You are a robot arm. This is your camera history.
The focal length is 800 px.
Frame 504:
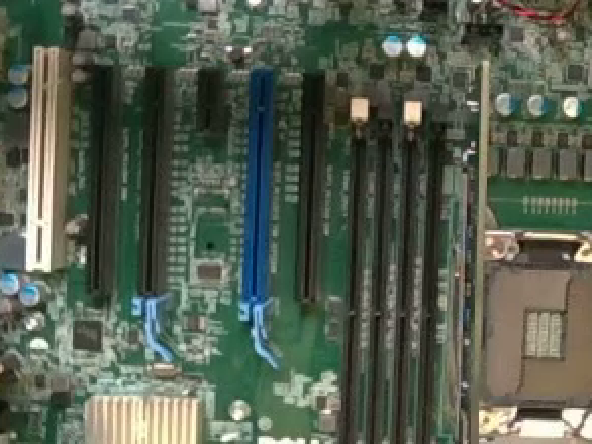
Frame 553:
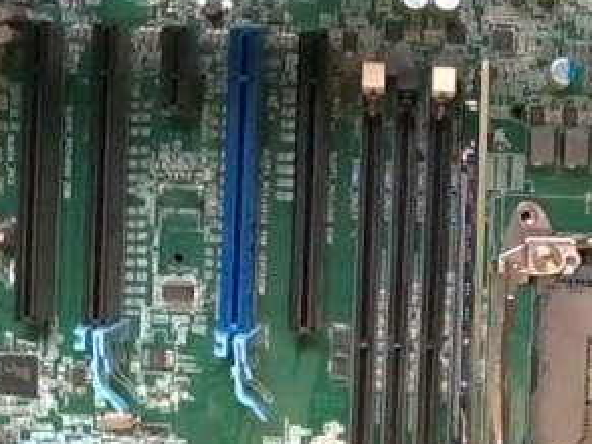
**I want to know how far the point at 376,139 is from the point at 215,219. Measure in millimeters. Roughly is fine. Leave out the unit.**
55

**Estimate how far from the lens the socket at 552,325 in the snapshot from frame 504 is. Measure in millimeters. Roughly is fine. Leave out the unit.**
314

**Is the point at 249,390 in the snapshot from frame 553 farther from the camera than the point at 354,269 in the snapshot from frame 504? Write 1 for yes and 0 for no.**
0

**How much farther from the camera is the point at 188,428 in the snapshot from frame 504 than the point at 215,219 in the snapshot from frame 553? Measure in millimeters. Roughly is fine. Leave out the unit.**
76

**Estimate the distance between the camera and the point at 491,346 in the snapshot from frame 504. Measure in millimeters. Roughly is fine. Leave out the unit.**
316

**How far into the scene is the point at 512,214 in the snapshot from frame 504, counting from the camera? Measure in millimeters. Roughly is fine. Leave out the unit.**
313

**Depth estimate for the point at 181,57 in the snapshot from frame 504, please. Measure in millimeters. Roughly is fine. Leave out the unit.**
323

